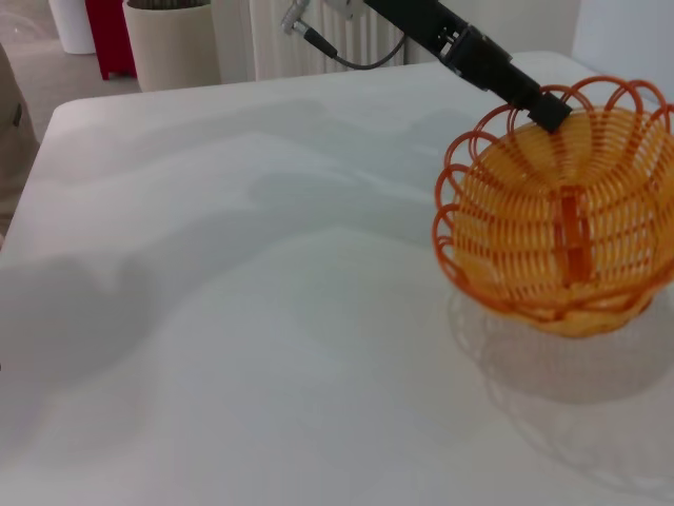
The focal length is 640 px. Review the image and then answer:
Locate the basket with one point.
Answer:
(563, 237)

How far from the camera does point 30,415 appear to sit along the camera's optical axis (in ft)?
1.004

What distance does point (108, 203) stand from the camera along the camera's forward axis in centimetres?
48.6

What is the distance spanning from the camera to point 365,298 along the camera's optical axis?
375 mm

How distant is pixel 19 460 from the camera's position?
0.284m

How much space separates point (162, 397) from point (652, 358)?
244 mm

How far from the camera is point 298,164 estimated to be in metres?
0.534

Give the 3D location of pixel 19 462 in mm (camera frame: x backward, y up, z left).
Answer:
(-283, -91, 142)

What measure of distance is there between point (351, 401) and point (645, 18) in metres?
0.544

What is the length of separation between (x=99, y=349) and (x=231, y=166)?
0.232 meters

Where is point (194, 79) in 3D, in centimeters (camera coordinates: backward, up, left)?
(-197.2, 53.7, 45.9)

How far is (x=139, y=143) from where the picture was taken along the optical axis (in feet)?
1.913

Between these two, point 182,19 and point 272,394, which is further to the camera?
point 182,19

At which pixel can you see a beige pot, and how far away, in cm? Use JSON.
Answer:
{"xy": [174, 40], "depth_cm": 188.6}

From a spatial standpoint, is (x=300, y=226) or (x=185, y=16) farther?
(x=185, y=16)

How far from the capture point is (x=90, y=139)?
0.594m

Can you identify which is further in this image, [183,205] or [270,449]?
[183,205]

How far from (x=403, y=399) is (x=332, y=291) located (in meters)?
0.096

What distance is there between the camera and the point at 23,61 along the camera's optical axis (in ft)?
9.111
